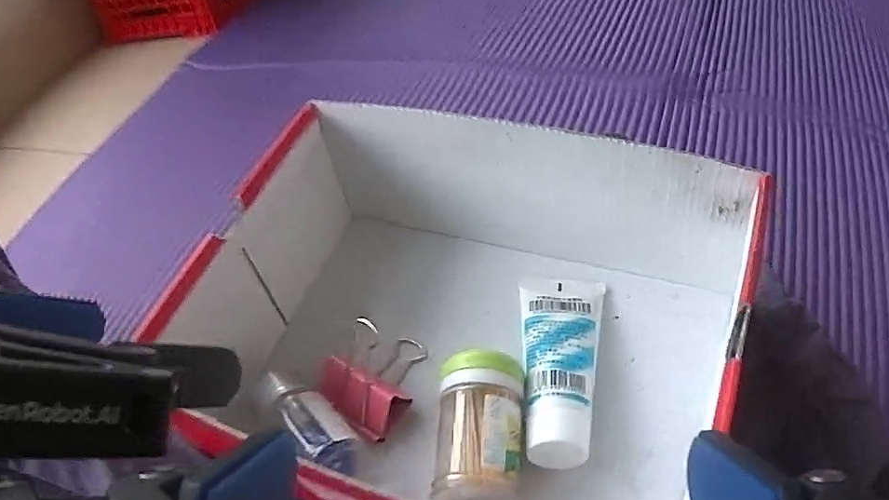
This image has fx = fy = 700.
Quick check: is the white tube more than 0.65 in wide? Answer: Yep.
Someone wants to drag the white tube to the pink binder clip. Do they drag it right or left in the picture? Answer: Left.
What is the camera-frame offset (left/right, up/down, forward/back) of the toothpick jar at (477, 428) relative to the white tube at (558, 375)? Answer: Left by 1.7 in, down by 0.9 in, back by 1.0 in.
